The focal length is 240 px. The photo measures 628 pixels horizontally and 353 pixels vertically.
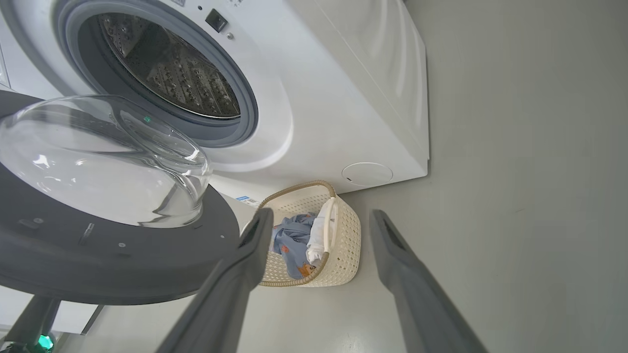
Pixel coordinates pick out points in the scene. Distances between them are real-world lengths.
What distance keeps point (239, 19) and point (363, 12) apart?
217 mm

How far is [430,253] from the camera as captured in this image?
0.42 m

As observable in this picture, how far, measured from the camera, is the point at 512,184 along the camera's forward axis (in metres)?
0.39

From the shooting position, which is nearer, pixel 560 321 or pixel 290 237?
pixel 560 321

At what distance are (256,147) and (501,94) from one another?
50.9 cm

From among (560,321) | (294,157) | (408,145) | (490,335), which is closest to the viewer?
(560,321)

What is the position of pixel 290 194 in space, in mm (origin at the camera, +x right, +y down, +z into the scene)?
(-57, 45, 610)

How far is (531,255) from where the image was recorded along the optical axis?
331 millimetres

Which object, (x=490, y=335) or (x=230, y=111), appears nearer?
(x=490, y=335)

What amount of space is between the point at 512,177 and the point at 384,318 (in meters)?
0.32

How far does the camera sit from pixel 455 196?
443 mm

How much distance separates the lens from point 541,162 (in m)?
0.38

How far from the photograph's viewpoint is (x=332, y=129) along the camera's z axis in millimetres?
400

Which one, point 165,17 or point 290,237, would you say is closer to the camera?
point 165,17

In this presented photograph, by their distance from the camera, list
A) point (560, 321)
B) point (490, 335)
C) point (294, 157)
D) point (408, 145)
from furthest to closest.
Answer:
point (294, 157) > point (408, 145) > point (490, 335) > point (560, 321)

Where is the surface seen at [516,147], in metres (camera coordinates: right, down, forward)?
(0.349, -0.051, 0.412)

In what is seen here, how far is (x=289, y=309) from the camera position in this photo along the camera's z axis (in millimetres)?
572

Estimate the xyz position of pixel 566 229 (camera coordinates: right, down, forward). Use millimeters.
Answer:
(344, 71, 317)

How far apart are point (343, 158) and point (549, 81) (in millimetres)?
397

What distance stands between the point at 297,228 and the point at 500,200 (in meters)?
0.39

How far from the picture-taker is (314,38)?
10.87 inches

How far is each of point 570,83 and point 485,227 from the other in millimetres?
294

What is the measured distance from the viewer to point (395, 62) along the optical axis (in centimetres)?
45.5
